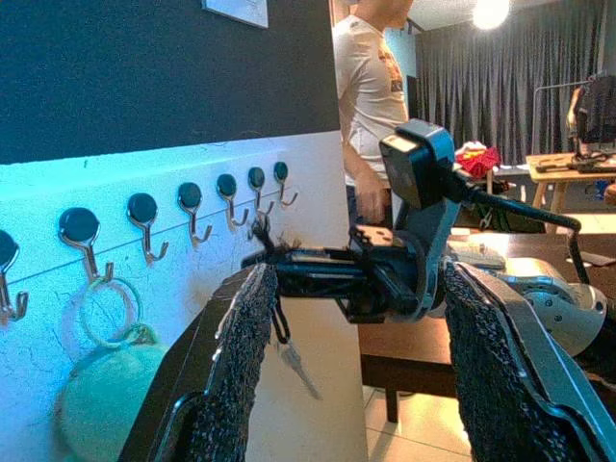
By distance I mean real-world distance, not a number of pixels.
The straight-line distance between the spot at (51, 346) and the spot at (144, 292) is 5.2 centimeters.
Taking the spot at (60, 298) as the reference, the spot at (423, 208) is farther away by 7.4 centimeters.
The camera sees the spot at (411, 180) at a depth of 23.1 centimeters.
